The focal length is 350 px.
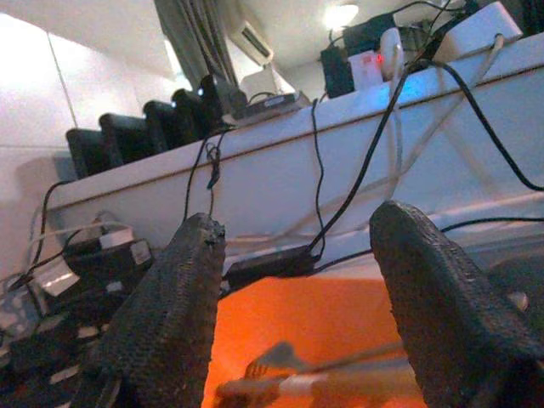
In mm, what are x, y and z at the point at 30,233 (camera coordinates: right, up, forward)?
(-442, -45, 622)

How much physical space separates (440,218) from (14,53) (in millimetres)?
841

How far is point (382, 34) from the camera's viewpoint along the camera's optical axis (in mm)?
505

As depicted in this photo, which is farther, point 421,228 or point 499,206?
point 499,206

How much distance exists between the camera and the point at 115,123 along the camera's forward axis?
64.2 centimetres

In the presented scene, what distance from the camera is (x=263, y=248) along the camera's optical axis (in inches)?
22.07

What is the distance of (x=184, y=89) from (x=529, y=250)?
1.861ft

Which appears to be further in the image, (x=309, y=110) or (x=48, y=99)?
(x=48, y=99)

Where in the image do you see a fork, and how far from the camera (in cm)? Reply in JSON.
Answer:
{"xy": [322, 367], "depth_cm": 19.3}

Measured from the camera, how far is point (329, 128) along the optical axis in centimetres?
50.2

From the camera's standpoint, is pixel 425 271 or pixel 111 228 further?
pixel 111 228

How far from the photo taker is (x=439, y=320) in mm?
66

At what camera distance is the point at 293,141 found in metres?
0.520

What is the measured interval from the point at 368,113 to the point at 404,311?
1.426 ft

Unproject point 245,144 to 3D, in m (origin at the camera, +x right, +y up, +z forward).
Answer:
(-0.044, 0.097, 0.530)

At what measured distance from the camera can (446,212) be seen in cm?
49.3

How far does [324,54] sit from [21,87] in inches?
23.29

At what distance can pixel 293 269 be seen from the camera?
50.4 cm
